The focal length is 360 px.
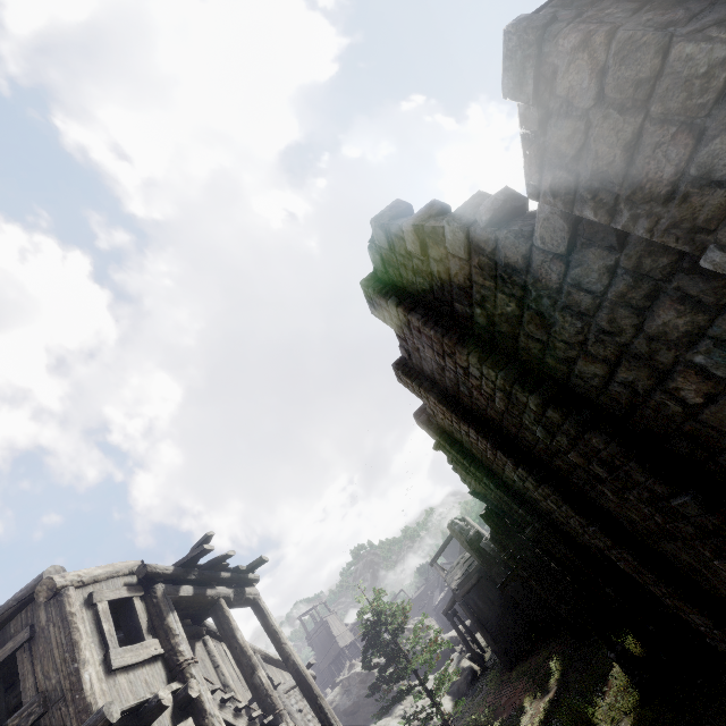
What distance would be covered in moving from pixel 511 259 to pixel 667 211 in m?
2.23

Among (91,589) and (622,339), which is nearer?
(622,339)

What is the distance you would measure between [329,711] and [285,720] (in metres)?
2.38

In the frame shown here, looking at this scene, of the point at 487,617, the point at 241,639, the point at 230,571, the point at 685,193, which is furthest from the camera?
the point at 487,617

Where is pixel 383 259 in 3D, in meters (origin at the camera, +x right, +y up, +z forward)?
(0.45, 2.23, 7.81)

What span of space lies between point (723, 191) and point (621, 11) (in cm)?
130

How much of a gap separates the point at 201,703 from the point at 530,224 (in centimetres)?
1005

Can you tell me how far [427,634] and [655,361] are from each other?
43.4 metres

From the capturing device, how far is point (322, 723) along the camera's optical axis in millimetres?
9961

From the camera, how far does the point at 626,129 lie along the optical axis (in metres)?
2.46

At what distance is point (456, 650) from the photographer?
35562 mm

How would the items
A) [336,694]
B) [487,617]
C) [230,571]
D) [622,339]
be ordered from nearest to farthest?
[622,339] → [230,571] → [487,617] → [336,694]

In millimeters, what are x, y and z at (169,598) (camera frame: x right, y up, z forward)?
(-4496, -5471, 8438)

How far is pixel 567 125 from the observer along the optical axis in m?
2.73

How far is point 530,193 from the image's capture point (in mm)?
3404

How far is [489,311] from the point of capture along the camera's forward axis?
6.12m

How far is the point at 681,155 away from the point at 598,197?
2.04 ft

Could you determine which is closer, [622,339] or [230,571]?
[622,339]

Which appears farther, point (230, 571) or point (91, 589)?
point (230, 571)

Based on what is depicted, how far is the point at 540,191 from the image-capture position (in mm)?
3305

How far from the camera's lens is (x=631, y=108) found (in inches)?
92.9

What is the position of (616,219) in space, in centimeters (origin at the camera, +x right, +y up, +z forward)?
(207, 117, 296)

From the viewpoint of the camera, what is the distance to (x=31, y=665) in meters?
6.00
